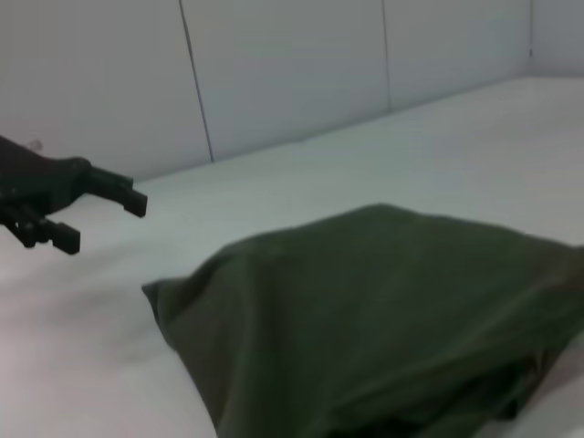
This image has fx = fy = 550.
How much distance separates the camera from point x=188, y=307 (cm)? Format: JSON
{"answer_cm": 42.5}

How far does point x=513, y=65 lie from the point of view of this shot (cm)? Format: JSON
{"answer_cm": 122.3}

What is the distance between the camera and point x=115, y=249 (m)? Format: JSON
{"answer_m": 0.605}

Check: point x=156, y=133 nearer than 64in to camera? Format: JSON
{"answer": true}

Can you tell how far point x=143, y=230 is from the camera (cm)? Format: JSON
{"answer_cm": 65.3}

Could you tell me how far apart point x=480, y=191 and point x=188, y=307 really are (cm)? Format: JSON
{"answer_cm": 34.6}

